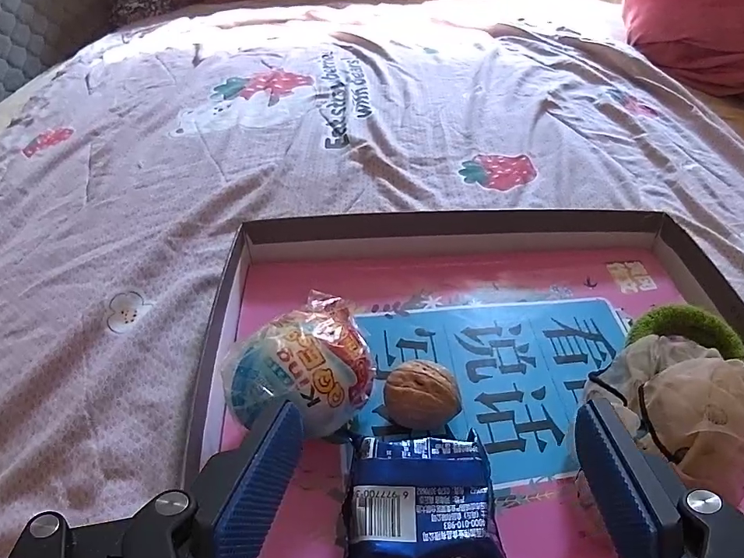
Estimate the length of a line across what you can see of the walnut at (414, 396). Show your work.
True span ~ 3.3 cm
Opposite edges: (385, 404), (457, 386)
Span in pixels = sqrt((457 - 385)**2 + (404 - 386)**2) = 74 px
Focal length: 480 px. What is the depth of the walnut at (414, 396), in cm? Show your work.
Distance = focal length * true span / span in pixels = 480 * 3.3 / 74 = 21.4 cm
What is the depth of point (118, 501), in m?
0.166
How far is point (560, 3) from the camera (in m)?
1.124
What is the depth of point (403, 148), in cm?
41.6
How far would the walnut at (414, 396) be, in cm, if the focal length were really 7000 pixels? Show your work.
Distance = focal length * true span / span in pixels = 7000 * 3.3 / 74 = 312.2 cm
